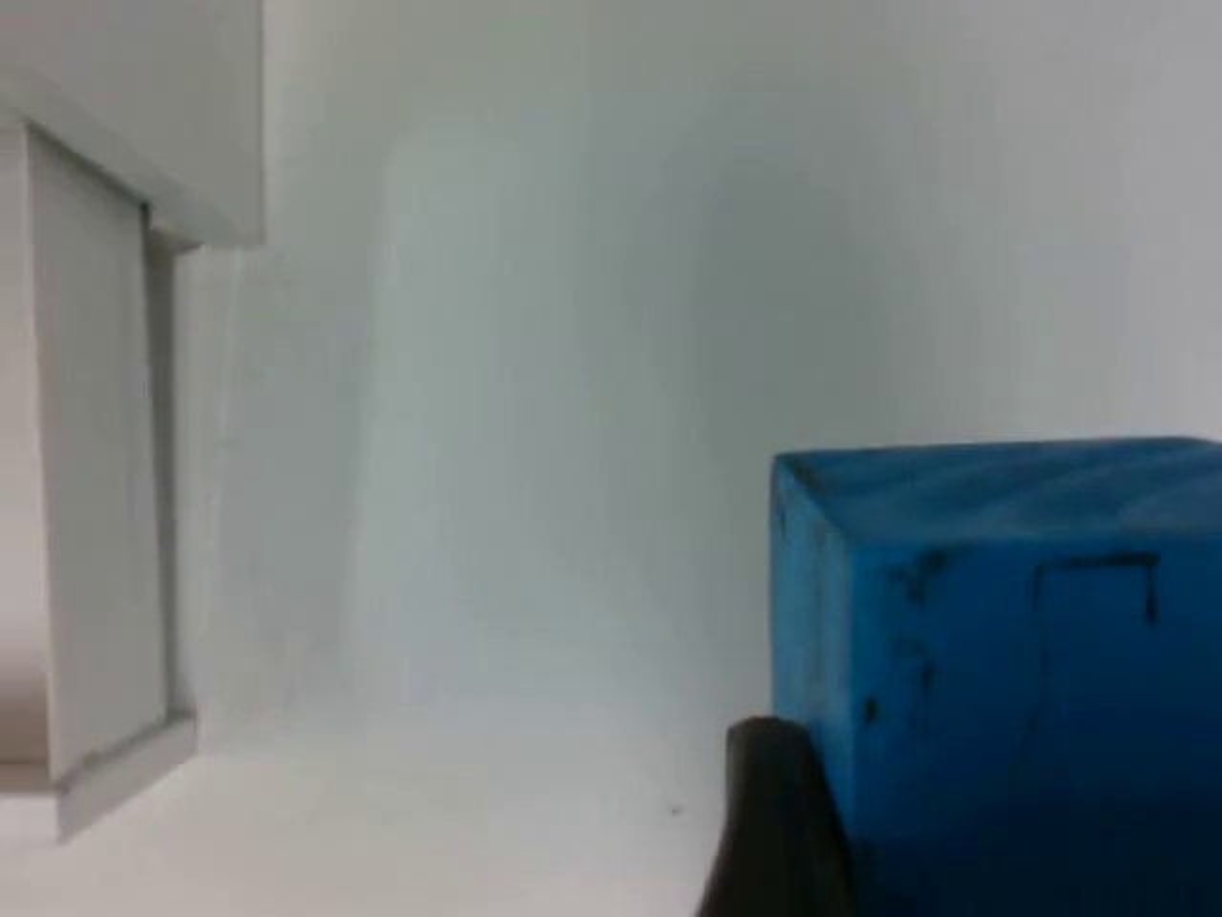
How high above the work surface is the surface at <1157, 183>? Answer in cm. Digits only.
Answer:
0.0
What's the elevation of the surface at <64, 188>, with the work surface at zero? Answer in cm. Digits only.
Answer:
7.2
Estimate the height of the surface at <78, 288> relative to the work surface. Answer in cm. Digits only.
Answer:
6.1
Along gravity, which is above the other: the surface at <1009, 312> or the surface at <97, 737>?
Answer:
surface at <97, 737>
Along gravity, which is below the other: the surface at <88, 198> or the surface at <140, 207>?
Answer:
surface at <140, 207>
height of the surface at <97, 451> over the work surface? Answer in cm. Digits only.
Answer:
5.1
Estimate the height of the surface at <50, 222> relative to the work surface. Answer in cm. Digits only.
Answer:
7.7
